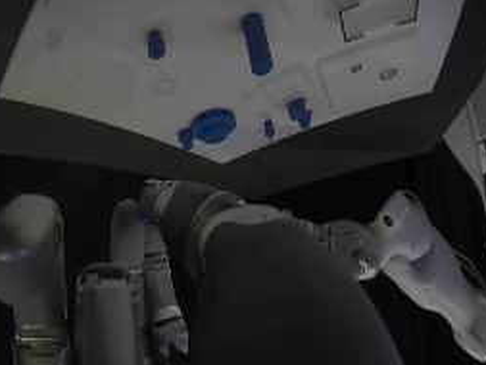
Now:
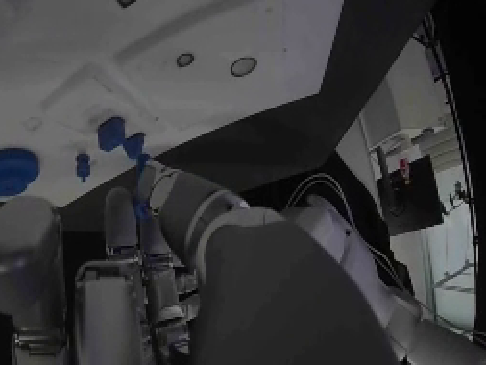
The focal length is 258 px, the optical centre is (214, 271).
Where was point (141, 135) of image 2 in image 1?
[310, 112]
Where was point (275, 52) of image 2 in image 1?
[409, 65]
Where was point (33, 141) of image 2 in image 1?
[240, 106]
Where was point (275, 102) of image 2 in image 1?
[403, 97]
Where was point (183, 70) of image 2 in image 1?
[353, 74]
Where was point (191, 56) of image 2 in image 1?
[360, 66]
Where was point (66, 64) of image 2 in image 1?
[289, 61]
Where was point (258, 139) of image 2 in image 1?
[385, 123]
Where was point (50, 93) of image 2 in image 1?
[272, 77]
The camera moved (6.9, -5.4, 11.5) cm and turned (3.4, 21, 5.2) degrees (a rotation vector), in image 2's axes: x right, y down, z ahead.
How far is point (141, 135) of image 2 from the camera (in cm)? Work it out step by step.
Same point in image 1: (310, 112)
Lens distortion: too large to triangulate
Depth ≈ 24.1 cm
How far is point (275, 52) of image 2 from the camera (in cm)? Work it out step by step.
Same point in image 1: (409, 65)
Lens distortion: too large to triangulate
Depth ≈ 17.7 cm
